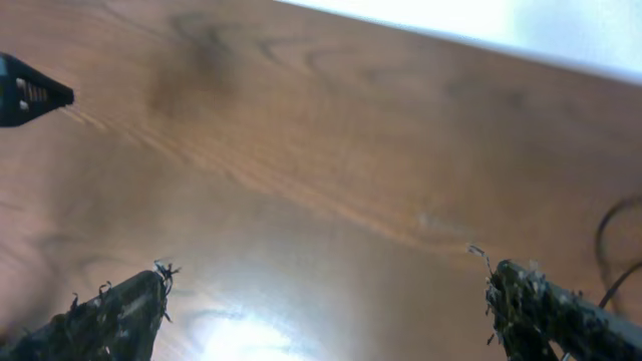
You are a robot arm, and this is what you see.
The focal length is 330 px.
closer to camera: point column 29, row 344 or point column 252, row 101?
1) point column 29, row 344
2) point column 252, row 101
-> 1
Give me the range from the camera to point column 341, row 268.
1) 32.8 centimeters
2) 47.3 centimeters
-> 2
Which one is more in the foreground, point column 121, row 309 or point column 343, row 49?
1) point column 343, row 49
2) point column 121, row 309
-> 2
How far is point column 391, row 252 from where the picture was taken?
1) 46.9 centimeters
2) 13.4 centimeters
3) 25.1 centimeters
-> 1
